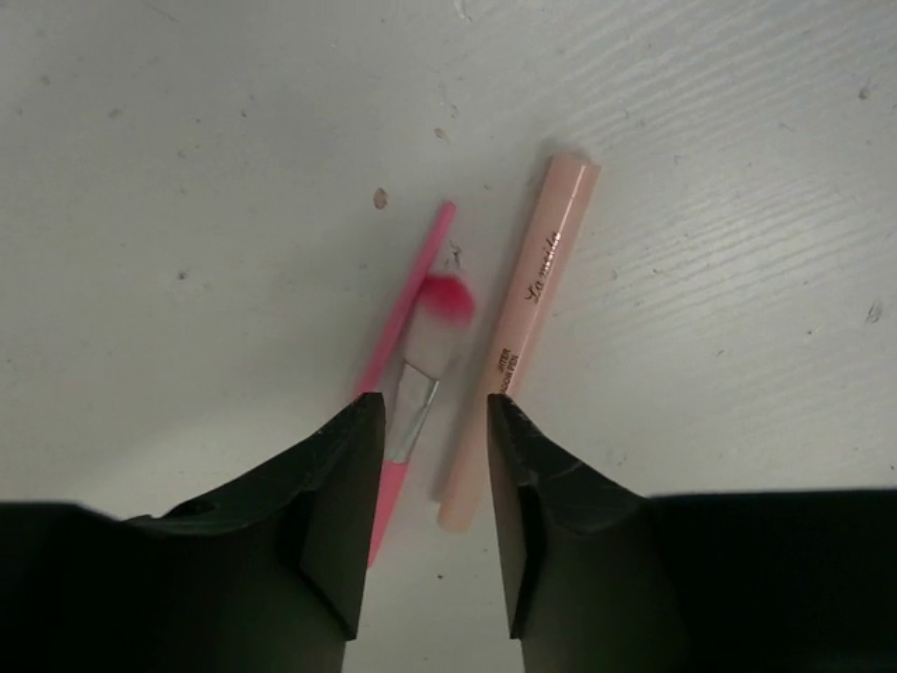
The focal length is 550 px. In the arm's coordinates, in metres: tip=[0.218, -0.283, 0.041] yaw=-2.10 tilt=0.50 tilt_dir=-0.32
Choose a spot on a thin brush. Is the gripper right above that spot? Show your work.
Thin brush: pixel (409, 368)
Spot straight below the gripper: (443, 362)
Offset right in the picture ≈ -0.011 m
Offset up in the picture ≈ -0.003 m
Picture right, in the arm's axes = (cos(yaw), sin(yaw)) = (cos(-2.10), sin(-2.10)) = (-0.505, -0.863)
Picture up, in the arm's axes = (-sin(yaw), cos(yaw)) = (0.863, -0.505)
Move = offset right · picture right + offset up · picture up = -0.011 · (-0.505, -0.863) + (-0.003) · (0.863, -0.505) = (0.003, 0.011) m
New position = tip + move = (0.218, -0.283) + (0.003, 0.011) = (0.221, -0.272) m
Length of the move = √(0.003² + 0.011²) = 0.011 m
Lined up (within 0.02 m)? 0.011 < 0.02, so yes
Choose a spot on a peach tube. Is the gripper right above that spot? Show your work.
Peach tube: pixel (533, 295)
Spot straight below the gripper: (443, 362)
Offset right in the picture ≈ 0.026 m
Offset up in the picture ≈ 0.025 m
Picture right, in the arm's axes = (cos(yaw), sin(yaw)) = (cos(-2.10), sin(-2.10)) = (-0.505, -0.863)
Picture up, in the arm's axes = (-sin(yaw), cos(yaw)) = (0.863, -0.505)
Move = offset right · picture right + offset up · picture up = 0.026 · (-0.505, -0.863) + 0.025 · (0.863, -0.505) = (0.008, -0.035) m
New position = tip + move = (0.218, -0.283) + (0.008, -0.035) = (0.226, -0.318) m
Length of the move = √(0.008² + (-0.035)²) = 0.036 m
Lined up (within 0.02 m)? 0.036 ≥ 0.02, so no
